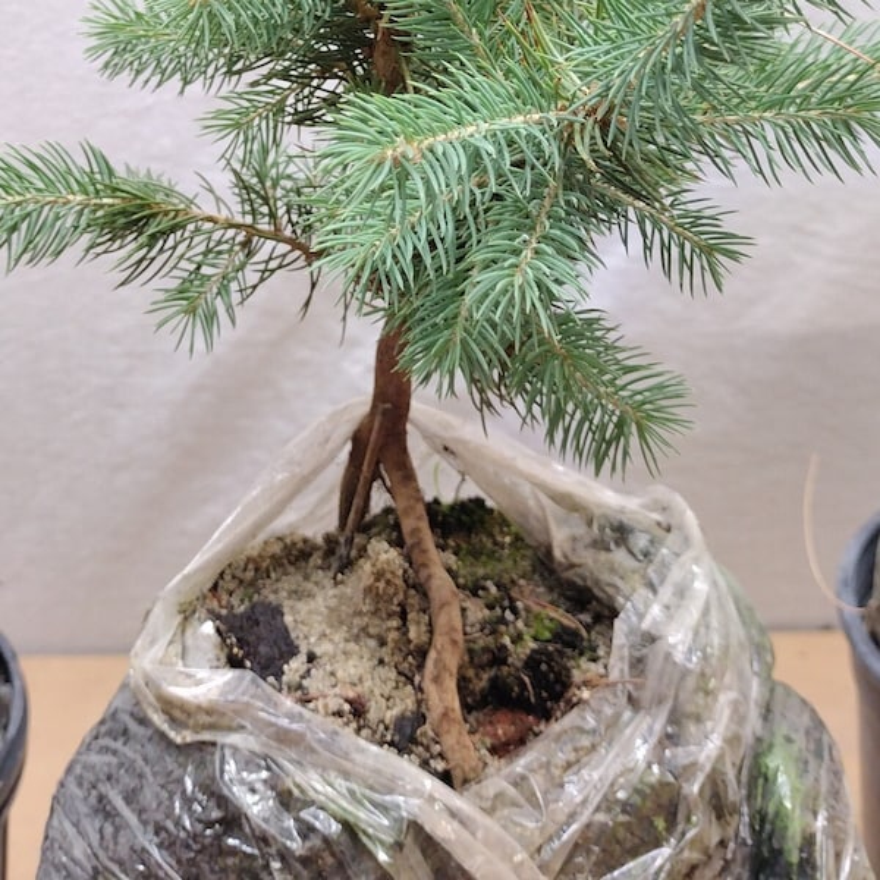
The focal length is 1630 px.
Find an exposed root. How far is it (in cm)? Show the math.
Location: (418, 544)
Endpoints: (379, 342), (467, 778)
Apparent size = √((467 - 379)² + (778 - 342)²) = 445 px
Actual size ≈ 10.4 cm
Depth = focal length · actual size / apparent size = 1630 · 10.4 / 445 = 38.1 cm
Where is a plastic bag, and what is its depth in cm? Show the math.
Location: (521, 819)
Endpoints: (81, 748), (803, 707)
Apparent size = √((803 - 81)² + (748 - 707)²) = 723 px
Actual size ≈ 15.8 cm
Depth = focal length · actual size / apparent size = 1630 · 15.8 / 723 = 35.6 cm
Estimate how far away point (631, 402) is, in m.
0.34
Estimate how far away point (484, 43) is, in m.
0.31
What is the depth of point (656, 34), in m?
0.28
